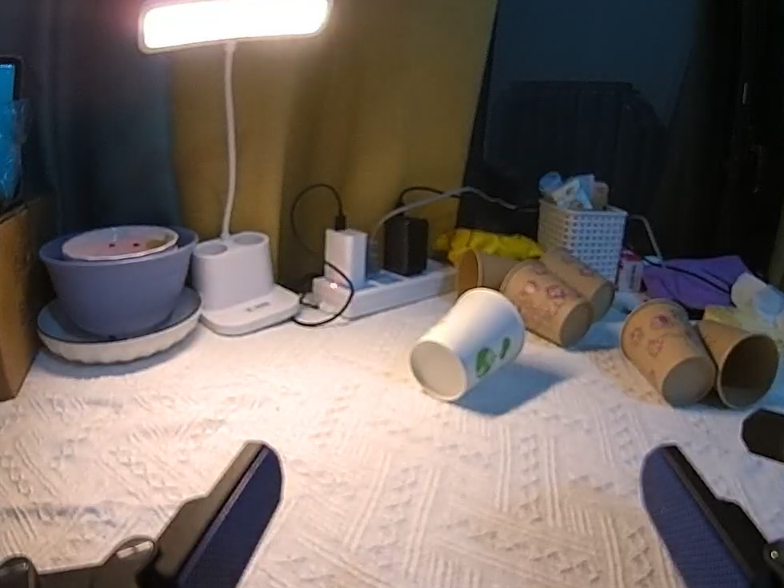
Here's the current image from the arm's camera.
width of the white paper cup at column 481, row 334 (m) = 0.060
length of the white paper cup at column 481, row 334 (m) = 0.101
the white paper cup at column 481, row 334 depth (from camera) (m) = 0.384
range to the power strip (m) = 0.554
